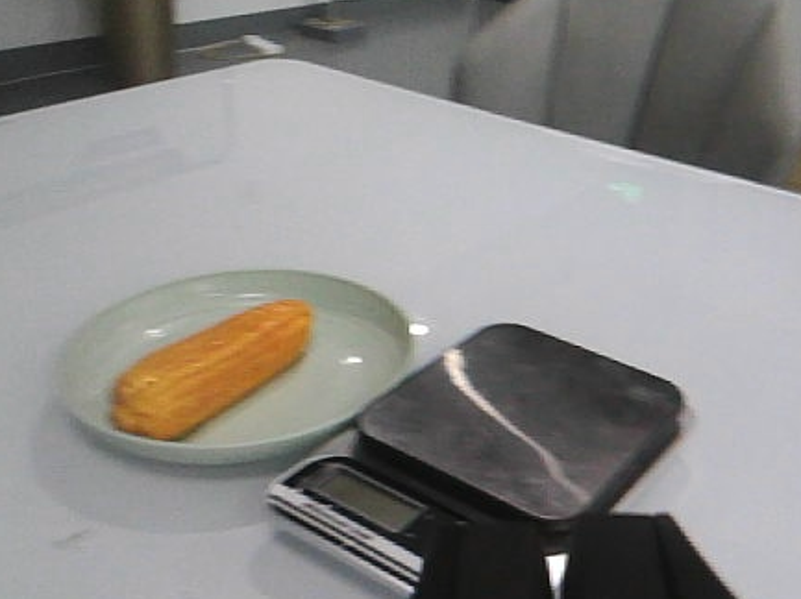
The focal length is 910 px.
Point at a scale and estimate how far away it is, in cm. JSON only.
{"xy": [522, 424], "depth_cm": 46.9}
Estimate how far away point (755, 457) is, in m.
0.526
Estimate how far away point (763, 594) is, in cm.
43.4
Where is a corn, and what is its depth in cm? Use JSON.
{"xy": [193, 378], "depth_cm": 48.3}
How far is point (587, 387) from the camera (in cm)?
50.4
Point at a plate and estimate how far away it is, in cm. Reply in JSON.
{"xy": [361, 341], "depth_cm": 58.4}
